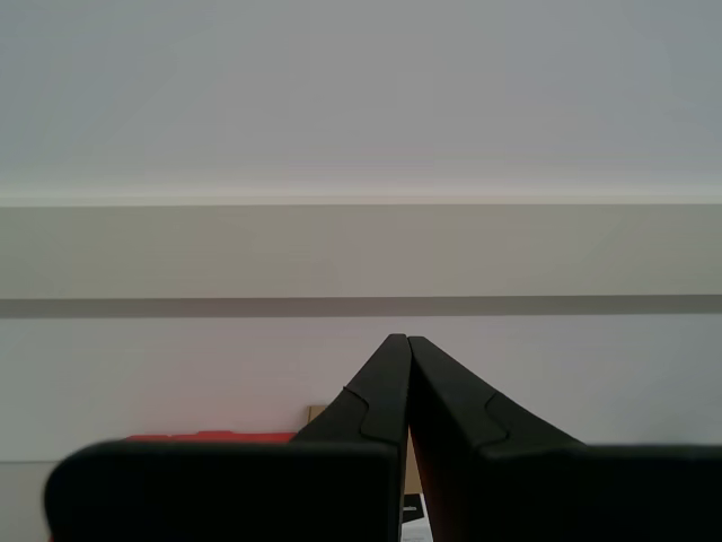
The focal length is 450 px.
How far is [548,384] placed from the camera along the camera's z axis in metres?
0.345

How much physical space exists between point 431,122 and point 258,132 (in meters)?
0.110

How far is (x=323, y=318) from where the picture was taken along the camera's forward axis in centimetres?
32.4

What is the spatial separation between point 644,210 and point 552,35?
132 mm

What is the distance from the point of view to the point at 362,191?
0.963 feet

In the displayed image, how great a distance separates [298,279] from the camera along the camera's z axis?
0.994ft

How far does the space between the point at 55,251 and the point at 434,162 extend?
254 mm

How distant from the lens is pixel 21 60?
258mm

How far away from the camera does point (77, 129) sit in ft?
0.892

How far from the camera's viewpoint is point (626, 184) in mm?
302

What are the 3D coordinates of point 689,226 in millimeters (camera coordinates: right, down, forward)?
(230, -31, 308)

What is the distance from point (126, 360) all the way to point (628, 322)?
1.230 feet

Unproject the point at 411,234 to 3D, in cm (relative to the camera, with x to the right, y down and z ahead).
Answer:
(3.4, -2.4, 30.0)

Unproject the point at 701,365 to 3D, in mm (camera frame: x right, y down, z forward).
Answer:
(270, 75, 350)

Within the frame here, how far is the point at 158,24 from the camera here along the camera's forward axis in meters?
0.256

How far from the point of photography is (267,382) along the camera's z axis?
33.3 cm

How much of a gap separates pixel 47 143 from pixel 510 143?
29.3cm

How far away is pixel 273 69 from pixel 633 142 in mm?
241
